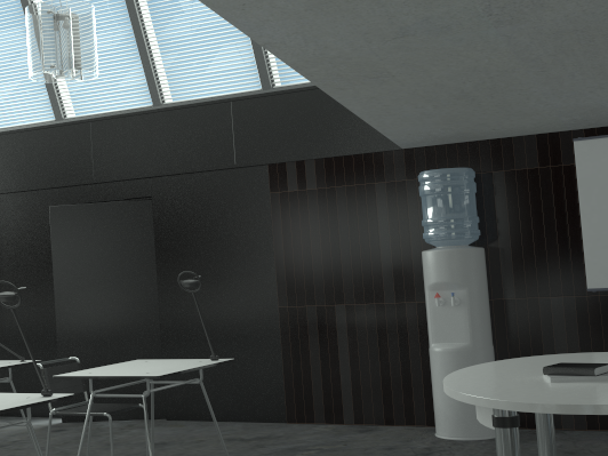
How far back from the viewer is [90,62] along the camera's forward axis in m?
5.12

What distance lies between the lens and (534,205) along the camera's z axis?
7.01 m

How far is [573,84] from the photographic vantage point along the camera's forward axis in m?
5.98

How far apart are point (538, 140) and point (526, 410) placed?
164 inches

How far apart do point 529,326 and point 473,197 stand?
964 millimetres

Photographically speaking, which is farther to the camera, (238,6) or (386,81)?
(386,81)

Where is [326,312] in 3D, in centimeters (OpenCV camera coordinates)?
(16, 63, 759)

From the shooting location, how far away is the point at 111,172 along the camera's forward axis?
8350 mm

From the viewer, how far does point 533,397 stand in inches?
127

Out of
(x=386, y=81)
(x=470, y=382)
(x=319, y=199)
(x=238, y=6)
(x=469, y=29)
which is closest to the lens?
(x=470, y=382)

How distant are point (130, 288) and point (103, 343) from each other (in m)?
0.51

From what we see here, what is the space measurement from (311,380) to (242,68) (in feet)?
8.05

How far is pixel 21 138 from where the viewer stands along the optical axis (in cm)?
874

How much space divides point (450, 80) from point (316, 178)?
196 cm

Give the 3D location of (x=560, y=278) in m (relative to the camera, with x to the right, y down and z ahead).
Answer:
(1.70, 0.33, 6.94)

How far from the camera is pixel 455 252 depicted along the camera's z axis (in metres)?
6.74

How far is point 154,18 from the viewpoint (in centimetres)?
799

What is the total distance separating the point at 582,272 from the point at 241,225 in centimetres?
253

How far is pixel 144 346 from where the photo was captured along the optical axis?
27.1 ft

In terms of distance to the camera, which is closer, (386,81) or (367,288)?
(386,81)

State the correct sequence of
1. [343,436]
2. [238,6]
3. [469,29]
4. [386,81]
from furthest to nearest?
[343,436] > [386,81] > [469,29] > [238,6]

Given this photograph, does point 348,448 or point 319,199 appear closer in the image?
point 348,448

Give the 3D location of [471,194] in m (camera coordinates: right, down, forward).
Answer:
(1.10, -0.22, 6.85)
